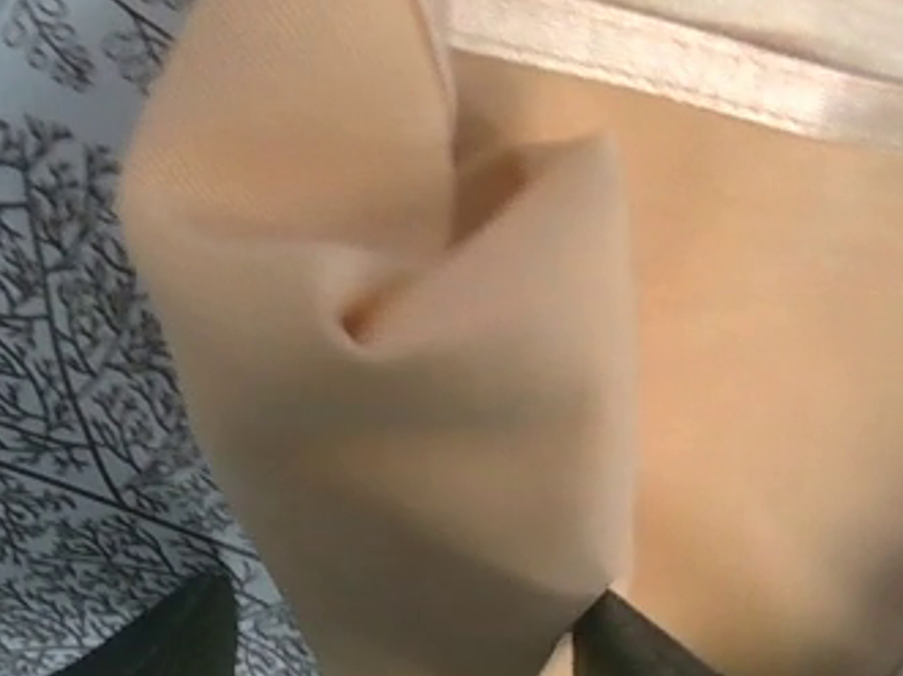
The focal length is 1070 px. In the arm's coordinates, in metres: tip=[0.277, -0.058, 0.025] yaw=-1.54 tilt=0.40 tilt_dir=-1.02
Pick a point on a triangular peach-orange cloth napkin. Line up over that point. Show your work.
Triangular peach-orange cloth napkin: at (623, 216)
Spot straight below the gripper: (399, 608)
Offset right in the image ≈ 0.030 m
Offset up in the image ≈ 0.053 m
Image right, in the arm's axes = (cos(yaw), sin(yaw)) = (cos(-1.54), sin(-1.54)) = (0.031, -1.000)
Image up, in the arm's axes = (-sin(yaw), cos(yaw)) = (1.000, 0.031)
Move = offset right × image right + offset up × image up = 0.030 × (0.031, -1.000) + 0.053 × (1.000, 0.031) = (0.054, -0.028) m
Goal = tip + move = (0.277, -0.058) + (0.054, -0.028) = (0.331, -0.086) m
Length of the move = √(0.054² + (-0.028)²) = 0.061 m
Lined up to begin with (within 0.02 m)? 0.061 ≥ 0.02, so no
